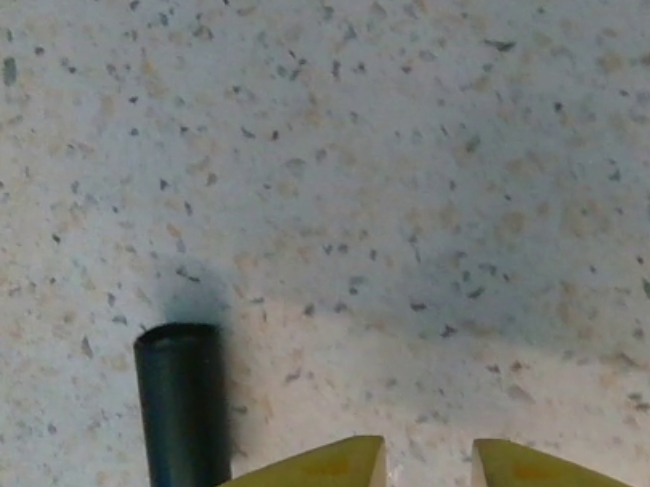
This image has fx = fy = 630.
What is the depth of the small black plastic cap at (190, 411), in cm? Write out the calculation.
Physical size ≈ 1.4 cm
Edge pixels: (143, 417), (225, 408)
Size in pixels = sqrt((225 - 143)^2 + (417 - 408)^2) = 82 px
Depth = focal length * physical size / size in pixels = 630 * 1.4 / 82 = 10.8 cm
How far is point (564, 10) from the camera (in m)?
0.102
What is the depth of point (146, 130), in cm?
11.9
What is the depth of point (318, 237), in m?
0.116
